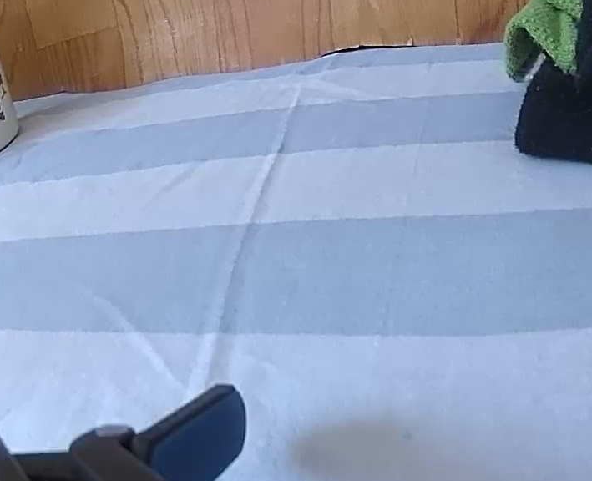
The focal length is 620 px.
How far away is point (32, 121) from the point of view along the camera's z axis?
1.533ft

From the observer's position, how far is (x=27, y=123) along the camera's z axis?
471 millimetres

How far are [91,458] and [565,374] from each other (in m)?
0.125

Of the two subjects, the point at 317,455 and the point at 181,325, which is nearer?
the point at 317,455

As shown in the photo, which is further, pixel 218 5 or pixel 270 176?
pixel 218 5

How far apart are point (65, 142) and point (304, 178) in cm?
20.6

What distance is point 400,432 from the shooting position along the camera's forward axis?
157 millimetres

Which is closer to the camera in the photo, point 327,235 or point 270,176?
point 327,235

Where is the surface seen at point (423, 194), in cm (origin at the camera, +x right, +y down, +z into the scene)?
(5.1, -1.9, 24.5)

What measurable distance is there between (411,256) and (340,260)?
2.6 centimetres

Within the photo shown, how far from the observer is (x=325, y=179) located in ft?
0.897

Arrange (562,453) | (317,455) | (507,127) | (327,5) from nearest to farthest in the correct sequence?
(562,453)
(317,455)
(507,127)
(327,5)

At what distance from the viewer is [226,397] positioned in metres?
0.138

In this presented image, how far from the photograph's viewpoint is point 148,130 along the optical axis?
37.7cm

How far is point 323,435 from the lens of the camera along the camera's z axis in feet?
0.536

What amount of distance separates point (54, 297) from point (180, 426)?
158 millimetres

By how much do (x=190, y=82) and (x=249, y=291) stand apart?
0.889 ft

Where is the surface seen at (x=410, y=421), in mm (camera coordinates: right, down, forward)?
(29, 48, 159)

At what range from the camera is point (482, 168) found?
0.822ft

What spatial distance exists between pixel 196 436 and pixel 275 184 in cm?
17.2

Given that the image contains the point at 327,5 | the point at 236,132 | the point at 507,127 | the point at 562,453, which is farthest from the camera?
the point at 327,5

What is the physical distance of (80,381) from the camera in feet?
0.674

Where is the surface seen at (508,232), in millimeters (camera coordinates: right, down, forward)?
(75, -3, 212)
